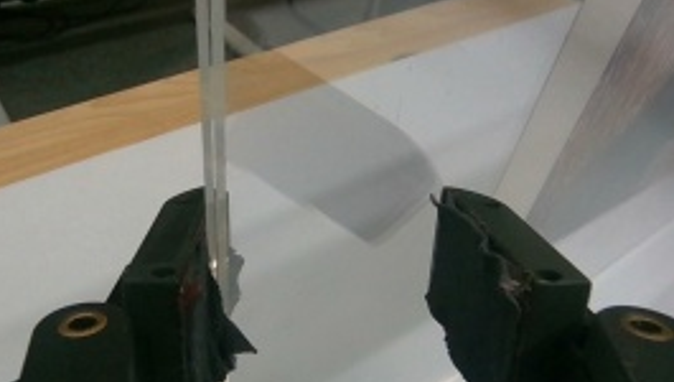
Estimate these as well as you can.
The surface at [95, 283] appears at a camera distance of 22 centimeters.
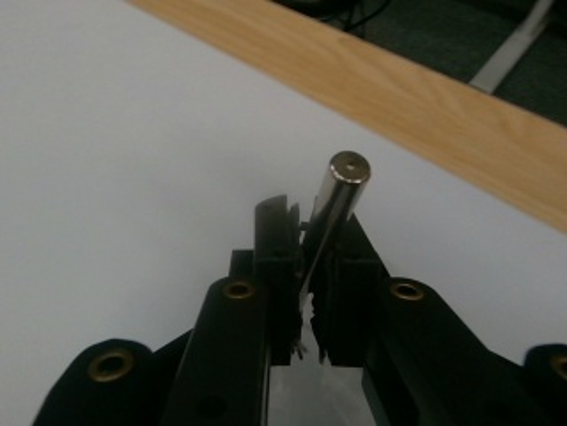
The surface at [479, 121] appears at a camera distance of 22 centimeters.
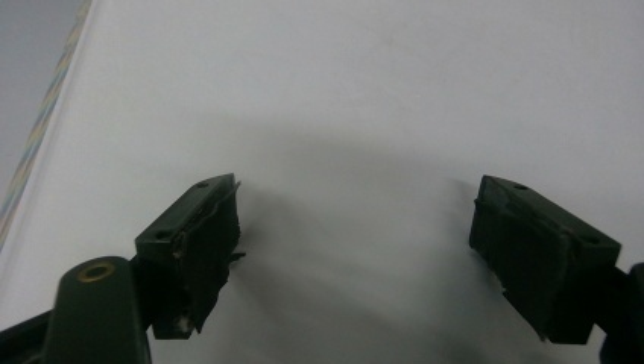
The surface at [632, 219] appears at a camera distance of 11 centimeters.
